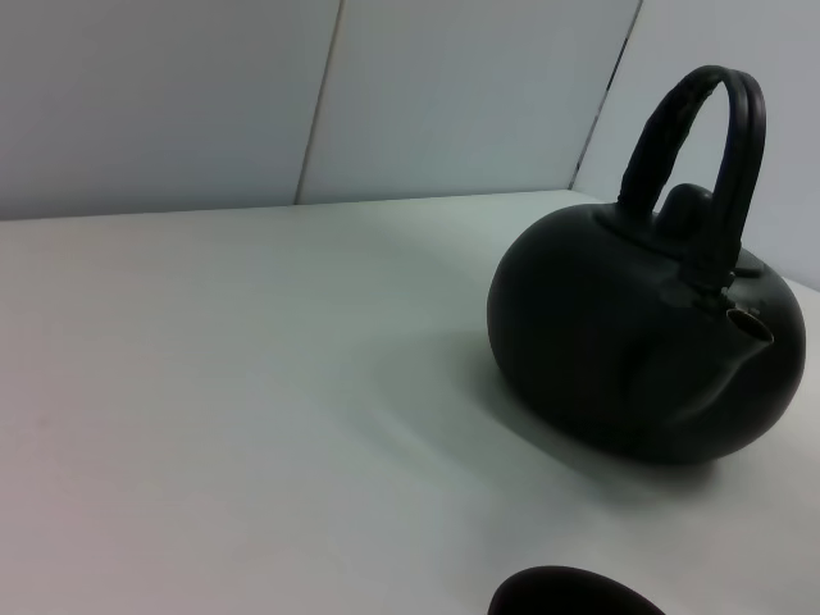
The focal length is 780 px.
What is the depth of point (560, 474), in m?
0.300
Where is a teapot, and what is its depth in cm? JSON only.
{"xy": [645, 333], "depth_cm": 27.9}
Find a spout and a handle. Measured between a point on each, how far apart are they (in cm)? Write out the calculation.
Spout: pixel (682, 377), depth ≈ 26.9 cm
Handle: pixel (710, 259), depth ≈ 27.9 cm
Offset across the image ≈ 4.3 cm
Depth offset = 27.9 − 26.9 = 1.0 cm
Straight-line distance = √(offset across the image² + depth offset²) = √(4.3² + 1.0²) = 4.4 cm
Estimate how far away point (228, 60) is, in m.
0.426
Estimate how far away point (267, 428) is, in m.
0.274
